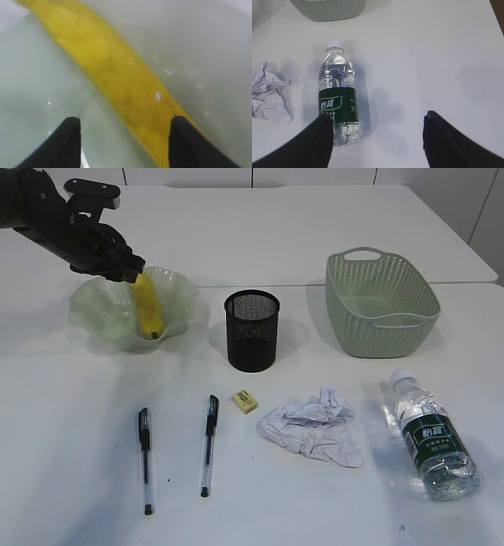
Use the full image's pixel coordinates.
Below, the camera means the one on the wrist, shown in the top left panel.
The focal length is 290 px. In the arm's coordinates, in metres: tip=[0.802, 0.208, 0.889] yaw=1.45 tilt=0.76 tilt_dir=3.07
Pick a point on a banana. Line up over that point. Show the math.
Banana: pixel (107, 67)
Where the gripper would land: (129, 158)
Offset right in the picture ≈ -0.015 m
Offset up in the picture ≈ 0.055 m
Picture right, in the arm's axes = (cos(yaw), sin(yaw)) = (cos(1.45), sin(1.45)) = (0.121, 0.993)
Picture up, in the arm's axes = (-sin(yaw), cos(yaw)) = (-0.993, 0.121)
Move = offset right × picture right + offset up × picture up = -0.015 × (0.121, 0.993) + 0.055 × (-0.993, 0.121) = (-0.056, -0.008) m
New position = tip + move = (0.802, 0.208) + (-0.056, -0.008) = (0.746, 0.200) m
Length of the move = √((-0.056)² + (-0.008)²) = 0.057 m
Lined up before the move (within 0.02 m)? 0.057 ≥ 0.02, so no
